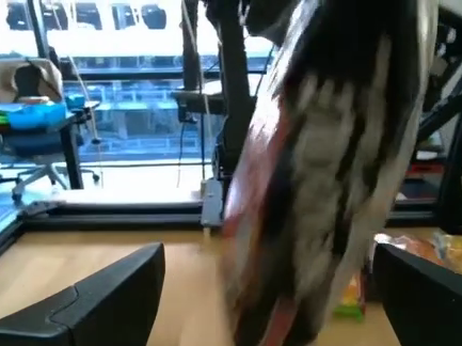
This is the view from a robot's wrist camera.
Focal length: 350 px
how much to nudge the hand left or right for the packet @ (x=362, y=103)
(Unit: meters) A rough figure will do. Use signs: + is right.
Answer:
0.02
